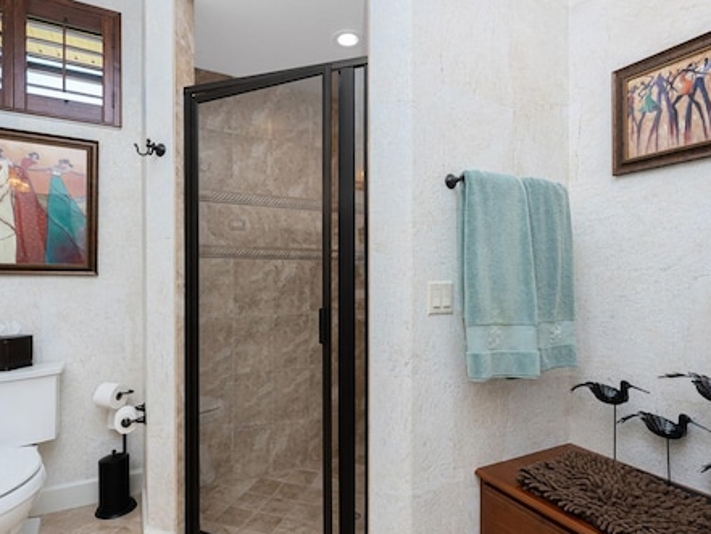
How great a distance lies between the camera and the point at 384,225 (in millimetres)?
1495

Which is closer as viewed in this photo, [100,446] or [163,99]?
[163,99]

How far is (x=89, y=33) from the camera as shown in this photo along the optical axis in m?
2.19

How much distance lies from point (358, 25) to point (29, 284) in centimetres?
205

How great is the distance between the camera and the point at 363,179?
5.32 ft

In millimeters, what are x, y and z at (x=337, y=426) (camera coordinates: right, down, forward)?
(-70, 603, 1602)

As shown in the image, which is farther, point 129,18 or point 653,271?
point 129,18

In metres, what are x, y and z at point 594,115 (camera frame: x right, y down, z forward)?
(0.97, -0.62, 1.80)

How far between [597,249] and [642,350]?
422 millimetres

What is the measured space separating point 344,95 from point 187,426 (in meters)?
1.49

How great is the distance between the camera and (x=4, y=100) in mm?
1993

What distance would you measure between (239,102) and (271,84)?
165 mm

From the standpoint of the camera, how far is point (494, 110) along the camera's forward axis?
1.67m

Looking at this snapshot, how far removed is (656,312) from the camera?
161 centimetres

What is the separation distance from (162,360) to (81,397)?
792 millimetres

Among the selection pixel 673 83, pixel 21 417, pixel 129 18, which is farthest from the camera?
pixel 129 18

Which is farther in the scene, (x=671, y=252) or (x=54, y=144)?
(x=54, y=144)

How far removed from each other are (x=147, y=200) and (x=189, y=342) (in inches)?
24.4

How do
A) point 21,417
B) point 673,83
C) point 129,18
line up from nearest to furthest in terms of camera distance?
point 673,83, point 21,417, point 129,18

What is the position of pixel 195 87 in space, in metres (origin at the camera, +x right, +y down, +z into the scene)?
(-0.67, -0.75, 1.78)

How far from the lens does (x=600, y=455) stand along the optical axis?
174 centimetres

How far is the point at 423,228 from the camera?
149cm

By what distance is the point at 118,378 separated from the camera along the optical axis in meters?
2.23
